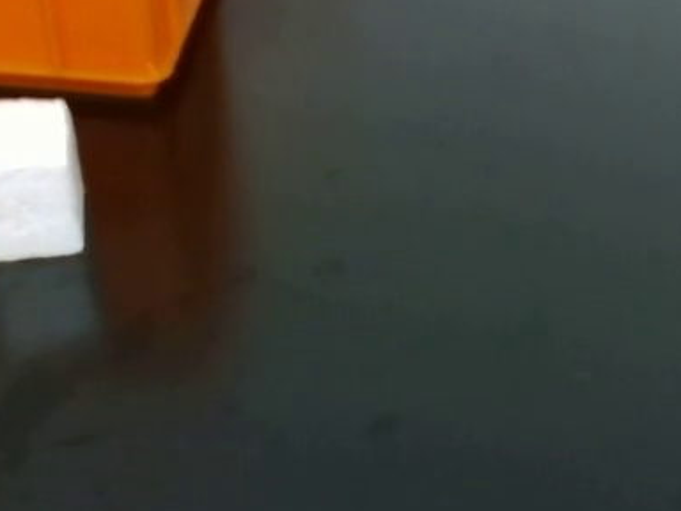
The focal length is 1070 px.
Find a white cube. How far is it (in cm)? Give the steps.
Location: (22, 180)
Endpoints: (13, 100), (28, 257)
Apparent size = √((28 - 13)² + (257 - 100)²) = 158 px
Real size ≈ 4.7 cm
Depth = focal length · real size / apparent size = 1070 · 4.7 / 158 = 31.8 cm
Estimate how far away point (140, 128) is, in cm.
38.0
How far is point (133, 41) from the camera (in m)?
0.379
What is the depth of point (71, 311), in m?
0.304
